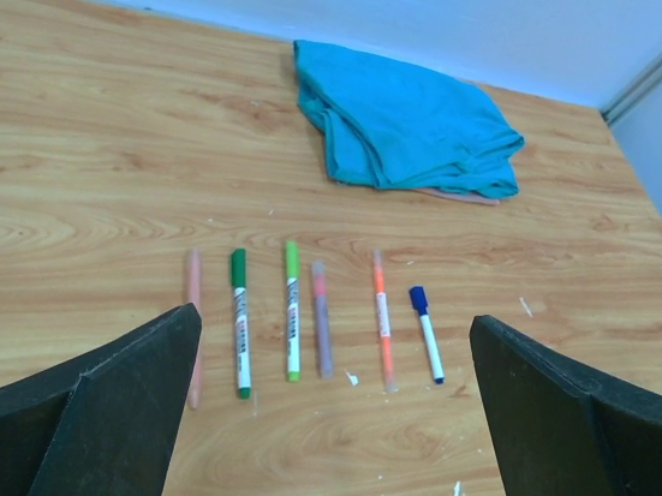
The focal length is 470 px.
(1) Which one is less deep in the scene, pixel x=544, y=399 or pixel x=532, y=18?
Solution: Pixel x=544, y=399.
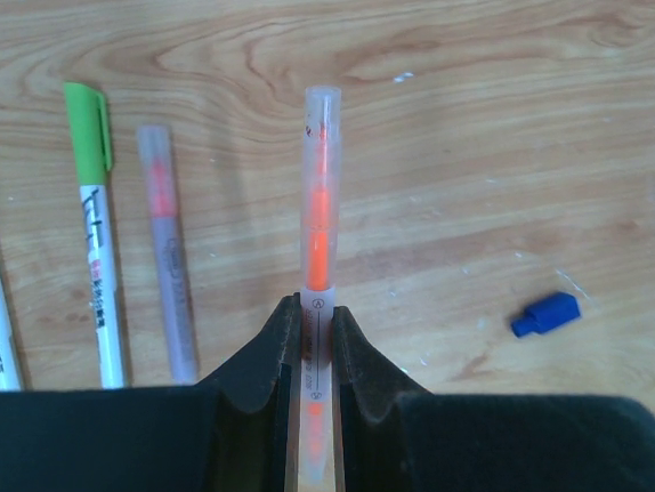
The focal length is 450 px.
(2) Which one is less deep in the scene, pixel x=75, y=95 or pixel x=347, y=485?
Solution: Pixel x=347, y=485.
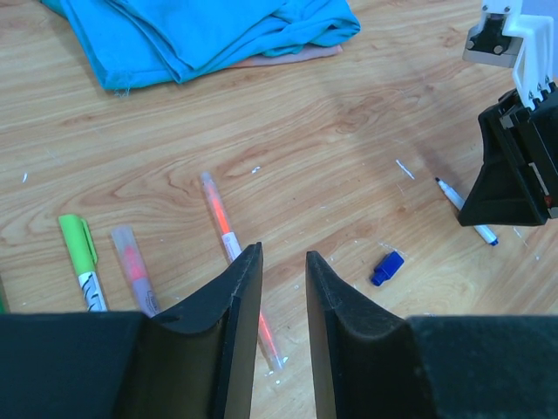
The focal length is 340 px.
(3) Which one is less deep in the scene, pixel x=99, y=101 or pixel x=169, y=313?
Solution: Pixel x=169, y=313.
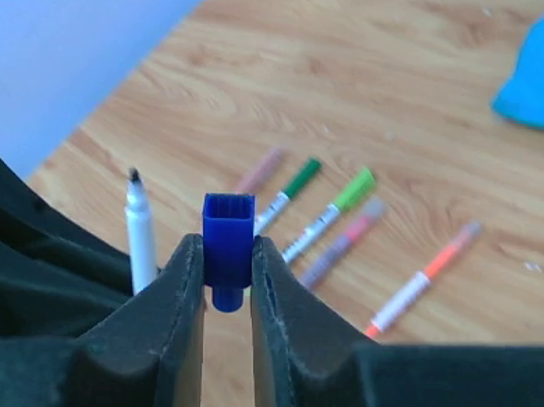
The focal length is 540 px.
(4) Which one is less deep in the scene, pixel x=124, y=136 or pixel x=526, y=139?
Solution: Pixel x=526, y=139.
